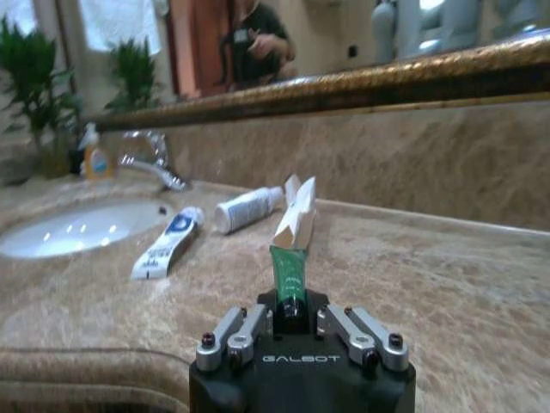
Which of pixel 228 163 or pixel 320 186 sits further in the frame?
pixel 228 163

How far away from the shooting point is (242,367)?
4.77 inches

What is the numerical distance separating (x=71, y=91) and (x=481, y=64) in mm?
1689

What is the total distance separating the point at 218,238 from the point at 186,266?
8.0 centimetres

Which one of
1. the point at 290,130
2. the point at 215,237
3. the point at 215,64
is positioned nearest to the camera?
the point at 215,237

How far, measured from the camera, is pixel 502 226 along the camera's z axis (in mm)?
375

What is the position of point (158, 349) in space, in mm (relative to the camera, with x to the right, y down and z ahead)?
(-101, 88, 239)

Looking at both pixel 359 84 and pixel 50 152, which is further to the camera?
pixel 50 152

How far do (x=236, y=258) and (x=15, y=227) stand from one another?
25.05 inches

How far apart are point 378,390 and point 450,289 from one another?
0.212 metres

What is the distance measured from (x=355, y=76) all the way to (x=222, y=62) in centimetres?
146.4

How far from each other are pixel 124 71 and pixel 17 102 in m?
0.410

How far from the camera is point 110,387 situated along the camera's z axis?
239 millimetres

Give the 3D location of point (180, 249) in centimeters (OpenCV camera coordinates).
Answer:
(-14.5, 4.0, 41.8)

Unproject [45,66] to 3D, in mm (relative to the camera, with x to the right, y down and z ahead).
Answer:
(-913, -433, 1095)

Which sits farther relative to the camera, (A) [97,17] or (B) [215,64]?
(B) [215,64]

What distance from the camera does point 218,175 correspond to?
0.762 metres

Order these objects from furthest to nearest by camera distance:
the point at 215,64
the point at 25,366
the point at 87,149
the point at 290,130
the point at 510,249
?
1. the point at 215,64
2. the point at 87,149
3. the point at 290,130
4. the point at 510,249
5. the point at 25,366

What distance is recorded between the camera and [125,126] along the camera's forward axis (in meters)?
1.060

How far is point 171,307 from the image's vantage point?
0.291 m

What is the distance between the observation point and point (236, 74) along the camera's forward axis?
1.790 meters

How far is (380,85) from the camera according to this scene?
0.442 meters

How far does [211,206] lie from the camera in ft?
2.020
